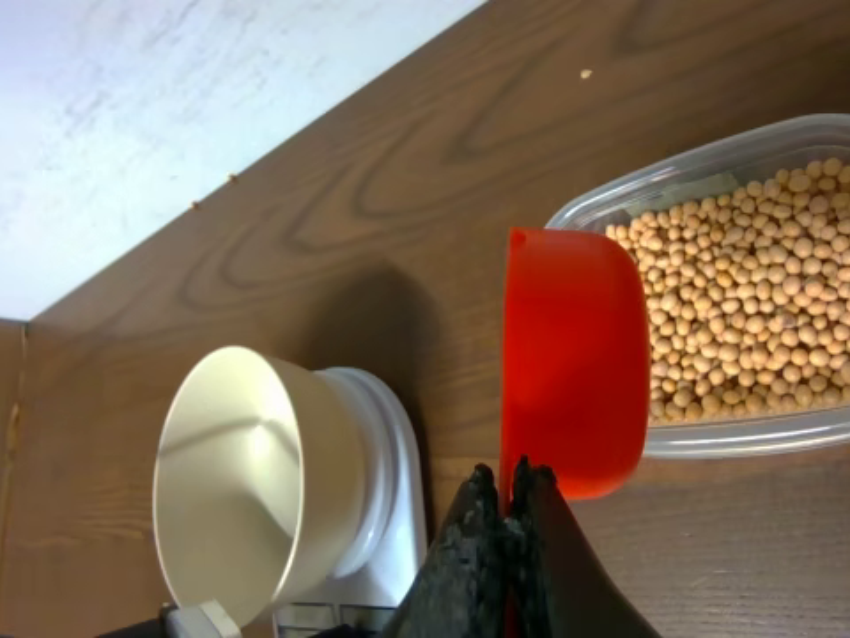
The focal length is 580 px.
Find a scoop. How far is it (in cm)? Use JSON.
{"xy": [576, 334], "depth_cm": 10.8}
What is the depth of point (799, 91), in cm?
28.1
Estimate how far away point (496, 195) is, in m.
0.384
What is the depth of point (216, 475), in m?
0.413
